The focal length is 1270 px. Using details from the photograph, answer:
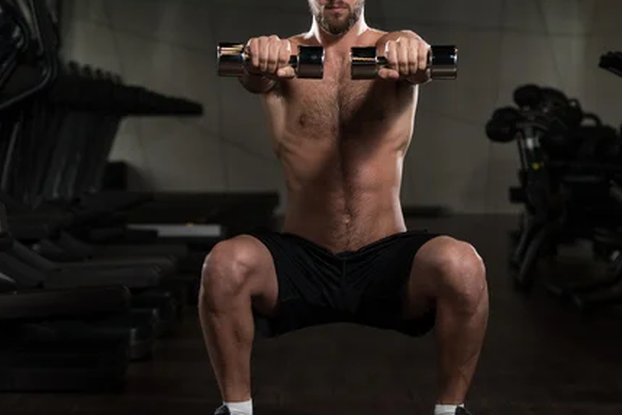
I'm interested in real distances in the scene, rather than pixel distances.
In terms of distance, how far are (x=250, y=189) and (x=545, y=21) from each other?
3253 mm

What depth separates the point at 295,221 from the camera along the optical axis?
2816mm

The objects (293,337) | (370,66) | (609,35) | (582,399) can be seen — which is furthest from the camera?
(609,35)

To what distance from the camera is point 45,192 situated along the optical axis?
5.65m

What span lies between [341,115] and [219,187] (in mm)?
9545

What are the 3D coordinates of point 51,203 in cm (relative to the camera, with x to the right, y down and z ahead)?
(-110, -2, 537)

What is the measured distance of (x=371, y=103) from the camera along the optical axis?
2.78 meters

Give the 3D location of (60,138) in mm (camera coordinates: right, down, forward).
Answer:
(-1130, -310, 5719)

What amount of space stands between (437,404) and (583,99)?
9.47 meters

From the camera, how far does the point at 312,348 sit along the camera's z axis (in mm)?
4239

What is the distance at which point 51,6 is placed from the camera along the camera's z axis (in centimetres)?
893

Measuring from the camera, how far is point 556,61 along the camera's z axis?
12.0 metres

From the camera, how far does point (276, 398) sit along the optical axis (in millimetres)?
3354

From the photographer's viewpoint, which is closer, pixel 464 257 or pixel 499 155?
pixel 464 257

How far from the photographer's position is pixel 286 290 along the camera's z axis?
2684mm

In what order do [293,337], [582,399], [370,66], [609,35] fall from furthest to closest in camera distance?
[609,35] > [293,337] > [582,399] > [370,66]

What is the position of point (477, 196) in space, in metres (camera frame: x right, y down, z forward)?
(1.59, -0.10, 12.10)

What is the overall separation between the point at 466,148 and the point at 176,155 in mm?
2783

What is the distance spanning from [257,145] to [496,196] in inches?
92.3

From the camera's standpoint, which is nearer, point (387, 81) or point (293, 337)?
point (387, 81)

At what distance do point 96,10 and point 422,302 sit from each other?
986 centimetres

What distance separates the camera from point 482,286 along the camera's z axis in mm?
2630

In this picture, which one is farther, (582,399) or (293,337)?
(293,337)
